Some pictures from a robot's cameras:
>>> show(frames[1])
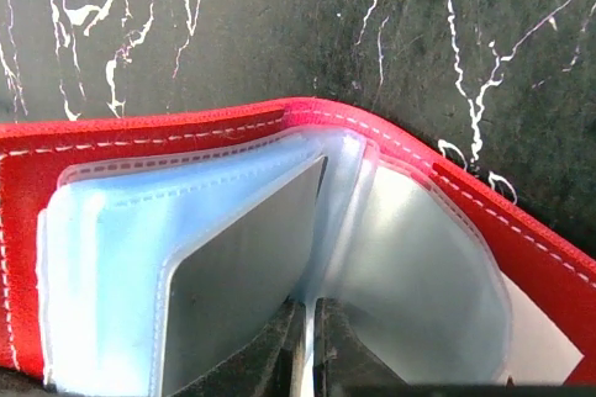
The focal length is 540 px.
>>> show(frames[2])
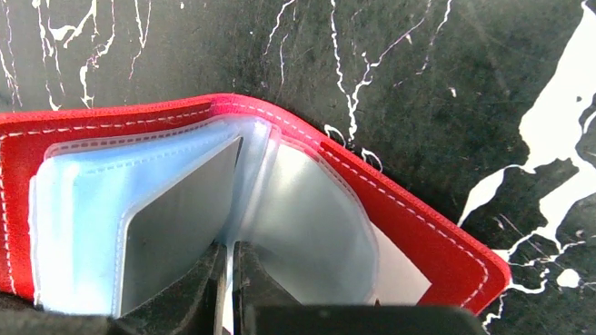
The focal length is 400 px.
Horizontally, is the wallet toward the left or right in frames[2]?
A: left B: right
A: left
